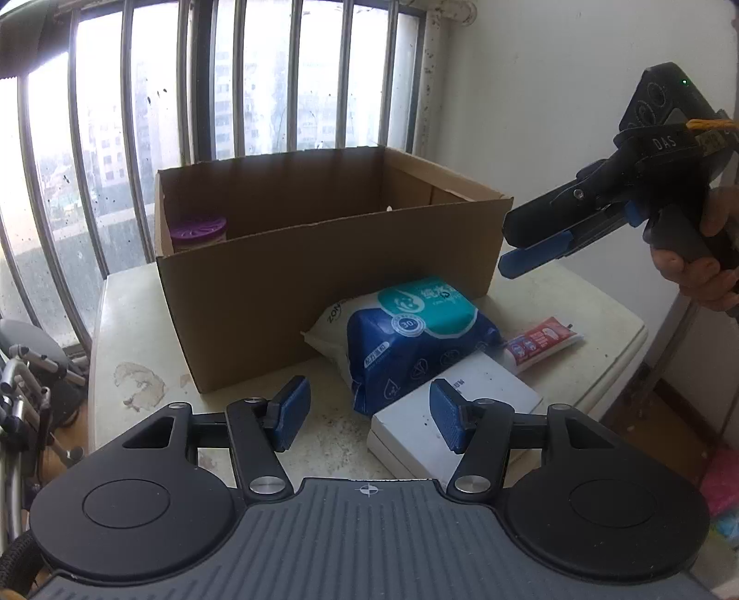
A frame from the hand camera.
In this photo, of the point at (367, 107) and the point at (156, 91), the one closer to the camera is the point at (156, 91).
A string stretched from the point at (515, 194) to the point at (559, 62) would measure 33.5 cm.
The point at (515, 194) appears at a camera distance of 72.7 cm.
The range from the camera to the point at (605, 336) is 26.5 cm.
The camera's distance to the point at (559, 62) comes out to 49.6 cm.
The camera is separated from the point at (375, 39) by 69.9 cm.
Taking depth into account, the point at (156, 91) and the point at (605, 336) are 86.6 cm apart.
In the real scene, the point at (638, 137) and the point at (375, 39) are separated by 83.1 cm, point to point.
